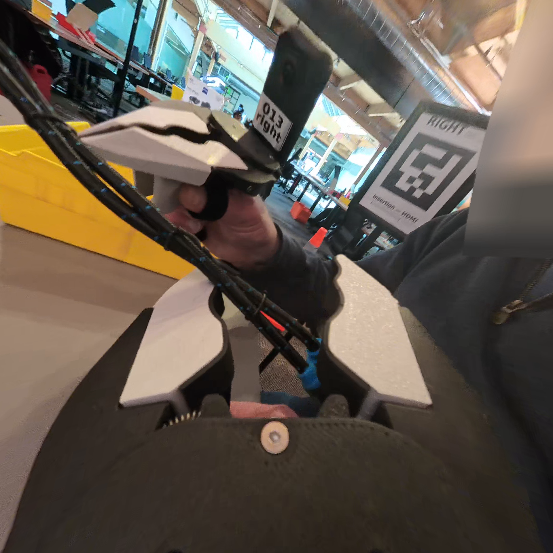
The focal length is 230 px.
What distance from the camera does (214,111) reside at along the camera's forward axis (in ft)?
0.644

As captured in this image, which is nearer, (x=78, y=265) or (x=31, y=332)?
(x=31, y=332)

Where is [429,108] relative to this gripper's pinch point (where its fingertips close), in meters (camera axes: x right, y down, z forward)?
(0.388, -0.415, 0.445)

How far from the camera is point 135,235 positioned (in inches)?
11.94

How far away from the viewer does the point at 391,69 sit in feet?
10.918

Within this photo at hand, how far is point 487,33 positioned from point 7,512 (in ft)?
15.093

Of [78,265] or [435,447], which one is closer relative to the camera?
[435,447]

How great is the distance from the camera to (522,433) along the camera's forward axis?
0.176m

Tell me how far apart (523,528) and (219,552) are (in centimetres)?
5.2

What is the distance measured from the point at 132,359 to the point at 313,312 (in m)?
0.315

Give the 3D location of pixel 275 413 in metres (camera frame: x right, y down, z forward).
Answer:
(-0.001, 0.094, 0.158)

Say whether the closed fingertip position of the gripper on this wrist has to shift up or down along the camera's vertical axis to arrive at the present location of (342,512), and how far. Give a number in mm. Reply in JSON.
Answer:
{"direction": "down", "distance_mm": 51}

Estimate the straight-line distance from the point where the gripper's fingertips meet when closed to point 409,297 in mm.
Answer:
251

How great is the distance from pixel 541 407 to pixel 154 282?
1.363 ft

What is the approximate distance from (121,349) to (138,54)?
6521mm

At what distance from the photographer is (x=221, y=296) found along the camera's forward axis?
105 millimetres

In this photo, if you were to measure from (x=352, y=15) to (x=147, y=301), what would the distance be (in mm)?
4445

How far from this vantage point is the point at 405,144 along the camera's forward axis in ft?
2.048

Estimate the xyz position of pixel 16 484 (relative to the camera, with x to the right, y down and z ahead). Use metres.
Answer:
(-0.160, 0.128, 0.142)

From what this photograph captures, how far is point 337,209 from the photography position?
4.162m

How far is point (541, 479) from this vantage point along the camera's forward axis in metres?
0.161

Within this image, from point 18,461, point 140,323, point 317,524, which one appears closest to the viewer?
point 317,524

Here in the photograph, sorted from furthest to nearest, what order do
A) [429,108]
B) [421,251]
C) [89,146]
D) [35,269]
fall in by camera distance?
[429,108]
[421,251]
[35,269]
[89,146]

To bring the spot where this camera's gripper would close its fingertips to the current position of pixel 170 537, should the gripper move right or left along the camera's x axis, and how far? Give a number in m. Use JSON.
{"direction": "left", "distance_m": 0.017}

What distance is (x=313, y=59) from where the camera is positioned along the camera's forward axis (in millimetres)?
164

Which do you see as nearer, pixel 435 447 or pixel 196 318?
pixel 435 447

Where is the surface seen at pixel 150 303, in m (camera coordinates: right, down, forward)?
(-0.164, 0.035, 0.301)
